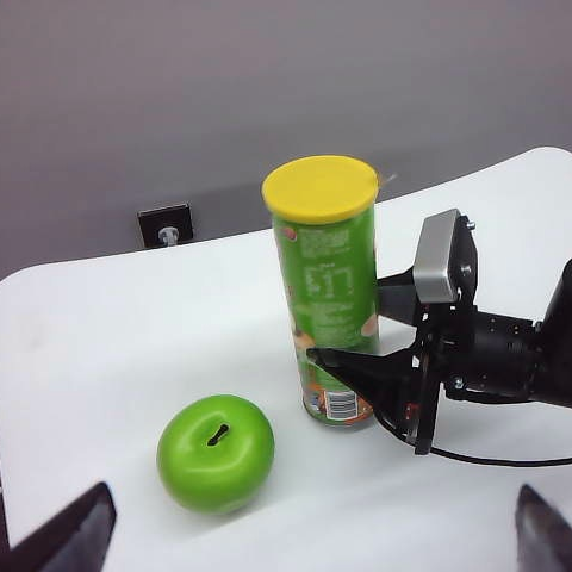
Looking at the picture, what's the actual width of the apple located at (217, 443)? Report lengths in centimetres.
7.7 centimetres or so.
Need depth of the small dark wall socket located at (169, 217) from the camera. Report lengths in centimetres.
Looks like 99.2 centimetres.
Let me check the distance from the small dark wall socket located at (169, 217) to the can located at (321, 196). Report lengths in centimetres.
About 77.1 centimetres.
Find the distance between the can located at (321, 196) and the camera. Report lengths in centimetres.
Roughly 30.1 centimetres from the viewpoint.
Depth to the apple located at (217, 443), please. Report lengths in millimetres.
Around 370 millimetres.
